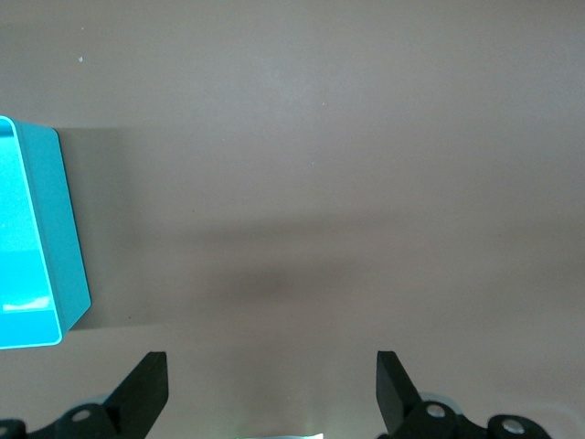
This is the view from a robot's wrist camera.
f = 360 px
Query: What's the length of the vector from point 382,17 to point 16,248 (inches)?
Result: 26.5
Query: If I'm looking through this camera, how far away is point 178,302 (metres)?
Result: 0.607
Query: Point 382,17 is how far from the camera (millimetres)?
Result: 514
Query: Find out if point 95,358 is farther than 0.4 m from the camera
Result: Yep
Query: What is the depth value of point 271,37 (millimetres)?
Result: 515
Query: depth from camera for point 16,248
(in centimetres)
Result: 56.9
